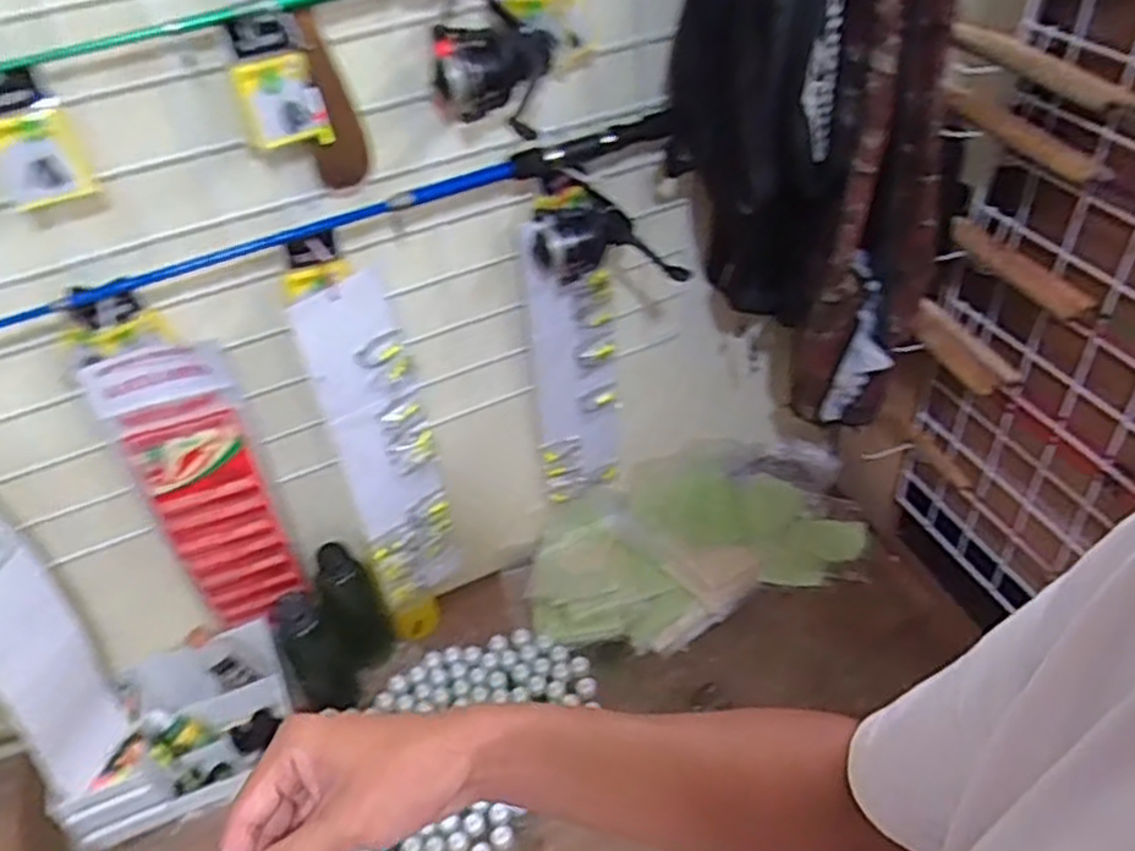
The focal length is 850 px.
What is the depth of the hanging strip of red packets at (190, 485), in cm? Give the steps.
Edges: (134, 347), (266, 611)
True size ≈ 29.3 cm
Apparent size = √((266 − 134)² + (611 − 347)²) = 295 px
Depth = focal length × true size ÷ apparent size = 850 × 29.3 ÷ 295 = 84.4 cm
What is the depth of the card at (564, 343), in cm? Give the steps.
Edges: (545, 222), (571, 497)
True size ≈ 31.6 cm
Apparent size = √((571 − 545)² + (497 − 222)²) = 276 px
Depth = focal length × true size ÷ apparent size = 850 × 31.6 ÷ 276 = 97.3 cm
